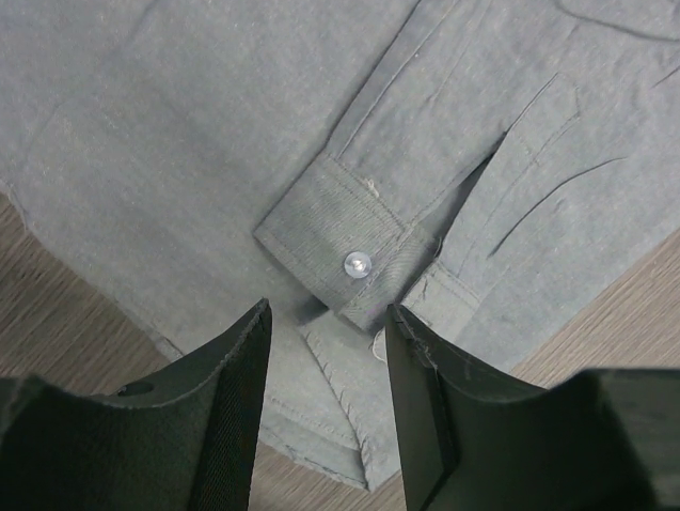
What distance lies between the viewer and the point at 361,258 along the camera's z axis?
0.658 ft

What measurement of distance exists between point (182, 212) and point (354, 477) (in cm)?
17.2

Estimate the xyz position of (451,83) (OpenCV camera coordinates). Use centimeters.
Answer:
(4.9, -7.6, 18.6)

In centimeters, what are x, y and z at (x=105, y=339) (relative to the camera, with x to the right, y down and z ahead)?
(-11.0, 3.9, 19.5)

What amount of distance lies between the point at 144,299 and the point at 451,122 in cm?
16.2

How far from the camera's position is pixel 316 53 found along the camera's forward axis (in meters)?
0.18

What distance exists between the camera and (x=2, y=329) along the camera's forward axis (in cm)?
18.8

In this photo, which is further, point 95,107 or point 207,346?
point 95,107

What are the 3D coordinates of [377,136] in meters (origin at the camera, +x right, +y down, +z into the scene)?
(0.017, -0.053, 0.187)

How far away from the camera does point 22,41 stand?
0.527 feet

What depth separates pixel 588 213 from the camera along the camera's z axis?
0.21m

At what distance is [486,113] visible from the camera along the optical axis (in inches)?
7.54

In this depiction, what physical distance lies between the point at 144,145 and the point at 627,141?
22.6 centimetres

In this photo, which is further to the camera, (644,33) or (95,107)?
(644,33)

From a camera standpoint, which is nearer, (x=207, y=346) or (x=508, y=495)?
(x=508, y=495)

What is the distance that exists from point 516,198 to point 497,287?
0.05 metres

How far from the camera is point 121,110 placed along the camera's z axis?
171 millimetres

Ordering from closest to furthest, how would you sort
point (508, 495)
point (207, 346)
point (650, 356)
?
1. point (508, 495)
2. point (207, 346)
3. point (650, 356)

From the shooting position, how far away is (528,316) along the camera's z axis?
223mm

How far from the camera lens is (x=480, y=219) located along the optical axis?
204mm

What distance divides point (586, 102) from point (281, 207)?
152mm

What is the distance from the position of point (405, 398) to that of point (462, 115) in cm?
13.5

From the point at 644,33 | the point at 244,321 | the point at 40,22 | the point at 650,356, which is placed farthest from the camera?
the point at 650,356
